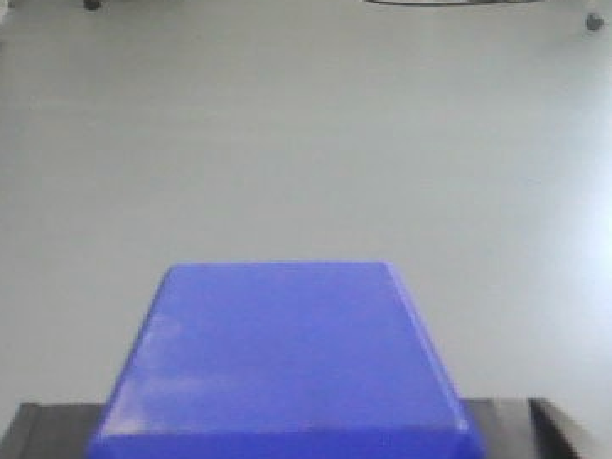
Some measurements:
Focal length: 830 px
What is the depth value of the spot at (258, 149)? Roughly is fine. That's 229 cm.
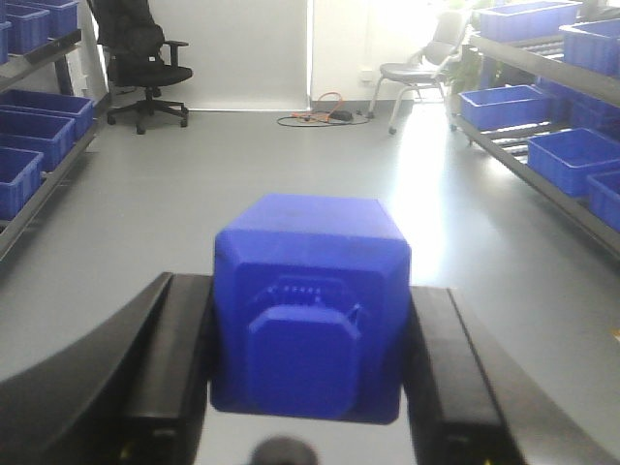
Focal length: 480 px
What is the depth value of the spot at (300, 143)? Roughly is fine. That's 331 cm.
